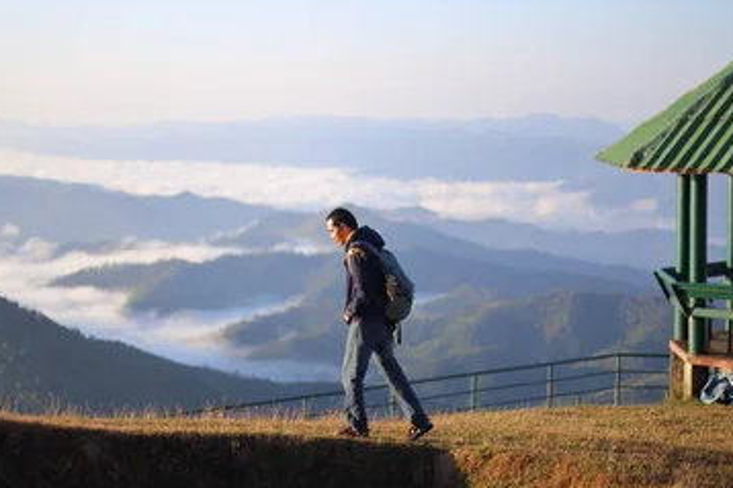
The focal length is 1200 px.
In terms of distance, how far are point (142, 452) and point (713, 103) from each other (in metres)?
12.0

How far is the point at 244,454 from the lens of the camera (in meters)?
14.1

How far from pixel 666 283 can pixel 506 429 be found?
594cm

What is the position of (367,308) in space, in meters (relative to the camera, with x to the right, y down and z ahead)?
(0.01, 0.75, 13.95)

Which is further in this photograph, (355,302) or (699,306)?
(699,306)

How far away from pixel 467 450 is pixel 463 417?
14.7ft

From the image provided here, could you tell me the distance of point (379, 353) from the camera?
46.3 feet

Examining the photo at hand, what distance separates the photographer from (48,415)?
634 inches

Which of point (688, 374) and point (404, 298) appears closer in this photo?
point (404, 298)

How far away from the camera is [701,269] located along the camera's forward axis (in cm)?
2085

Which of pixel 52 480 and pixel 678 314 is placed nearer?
pixel 52 480

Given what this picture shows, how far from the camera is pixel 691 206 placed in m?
21.3

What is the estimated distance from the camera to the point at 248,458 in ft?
46.3

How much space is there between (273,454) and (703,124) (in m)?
10.3

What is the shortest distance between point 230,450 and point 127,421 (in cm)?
227

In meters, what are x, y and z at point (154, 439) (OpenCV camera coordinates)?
(-2.49, 2.29, 14.05)

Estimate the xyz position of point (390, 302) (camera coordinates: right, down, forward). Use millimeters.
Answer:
(270, 676, 13977)

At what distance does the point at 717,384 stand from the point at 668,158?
3.87 metres

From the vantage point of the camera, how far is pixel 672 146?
2023 cm

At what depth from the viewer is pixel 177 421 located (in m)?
16.0

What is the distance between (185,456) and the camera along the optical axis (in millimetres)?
13971
